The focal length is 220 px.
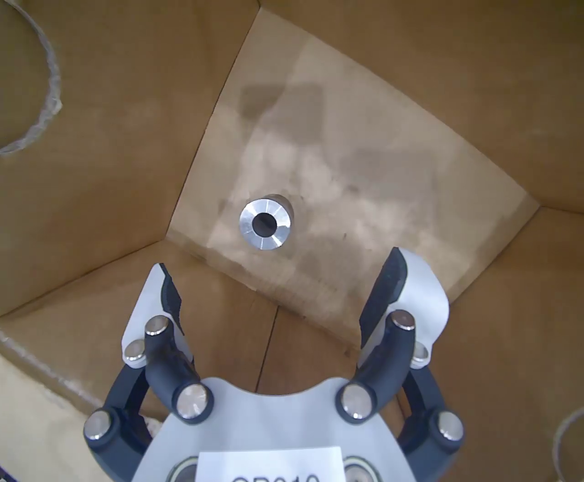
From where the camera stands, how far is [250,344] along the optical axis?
18.0 cm

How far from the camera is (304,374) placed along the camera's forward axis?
0.182m

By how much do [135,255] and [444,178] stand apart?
0.282 metres

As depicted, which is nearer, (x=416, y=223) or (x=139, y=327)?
(x=139, y=327)

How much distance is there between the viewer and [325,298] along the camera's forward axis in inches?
9.36

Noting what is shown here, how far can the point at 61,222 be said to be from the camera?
0.121 m

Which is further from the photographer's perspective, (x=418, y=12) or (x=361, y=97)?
(x=361, y=97)

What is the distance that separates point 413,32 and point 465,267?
201mm

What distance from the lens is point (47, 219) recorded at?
4.43 inches

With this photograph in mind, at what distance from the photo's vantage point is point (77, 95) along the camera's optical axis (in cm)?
9.4

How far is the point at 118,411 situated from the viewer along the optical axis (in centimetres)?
6.4

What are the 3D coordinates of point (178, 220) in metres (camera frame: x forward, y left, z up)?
(0.232, 0.113, 0.015)

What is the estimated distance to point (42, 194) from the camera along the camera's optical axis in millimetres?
103

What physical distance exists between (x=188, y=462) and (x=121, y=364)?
10.6cm

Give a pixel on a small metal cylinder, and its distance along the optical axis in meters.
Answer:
(266, 224), 0.174 meters

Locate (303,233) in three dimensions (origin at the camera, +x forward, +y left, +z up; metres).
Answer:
(0.219, -0.017, 0.001)

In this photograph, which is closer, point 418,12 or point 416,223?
point 418,12

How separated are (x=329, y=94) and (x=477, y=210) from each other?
6.54 inches
